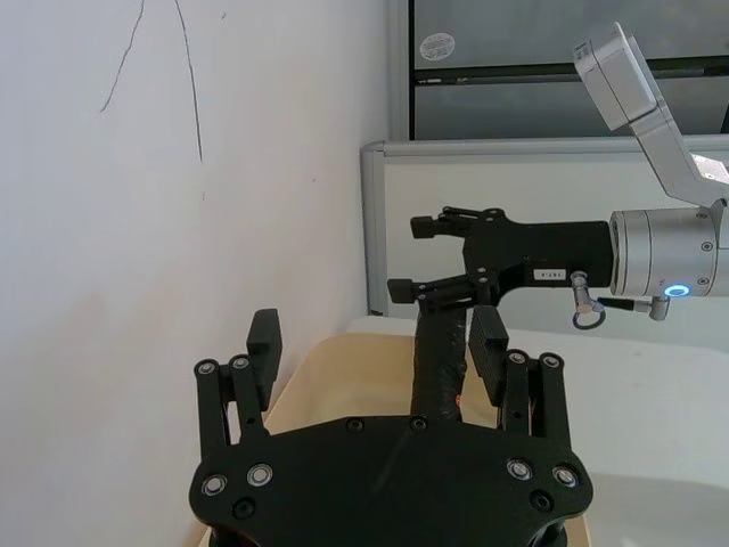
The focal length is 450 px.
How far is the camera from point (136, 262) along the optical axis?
0.752 feet

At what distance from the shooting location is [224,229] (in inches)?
12.27

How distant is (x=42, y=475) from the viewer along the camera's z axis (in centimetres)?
18.6

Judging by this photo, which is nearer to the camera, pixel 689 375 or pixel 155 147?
pixel 155 147

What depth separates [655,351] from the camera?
26.45 inches

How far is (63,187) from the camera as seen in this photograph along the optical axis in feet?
0.60

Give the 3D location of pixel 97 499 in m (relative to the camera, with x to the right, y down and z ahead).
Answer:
(-0.131, 0.113, 0.216)

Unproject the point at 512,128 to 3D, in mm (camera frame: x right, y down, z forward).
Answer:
(293, -279, 901)

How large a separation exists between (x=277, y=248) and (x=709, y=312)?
0.69 metres

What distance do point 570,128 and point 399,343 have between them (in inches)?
25.81

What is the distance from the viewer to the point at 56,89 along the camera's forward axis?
176mm

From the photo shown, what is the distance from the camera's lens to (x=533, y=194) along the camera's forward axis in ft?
2.24

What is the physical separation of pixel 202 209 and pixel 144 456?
14.7cm

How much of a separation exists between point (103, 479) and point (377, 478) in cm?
18.0

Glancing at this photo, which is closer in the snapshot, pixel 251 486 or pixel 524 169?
pixel 251 486

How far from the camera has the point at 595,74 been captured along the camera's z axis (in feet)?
0.73

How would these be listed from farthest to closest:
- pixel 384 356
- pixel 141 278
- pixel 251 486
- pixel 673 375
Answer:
pixel 673 375, pixel 384 356, pixel 141 278, pixel 251 486

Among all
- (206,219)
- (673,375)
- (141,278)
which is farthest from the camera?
(673,375)

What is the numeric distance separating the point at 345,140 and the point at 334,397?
32.7 centimetres

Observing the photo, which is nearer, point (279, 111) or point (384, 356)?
point (279, 111)

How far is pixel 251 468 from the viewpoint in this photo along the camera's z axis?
11.2 cm

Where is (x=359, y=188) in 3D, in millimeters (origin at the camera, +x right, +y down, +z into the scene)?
(-11, -120, 690)

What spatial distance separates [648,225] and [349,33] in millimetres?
438
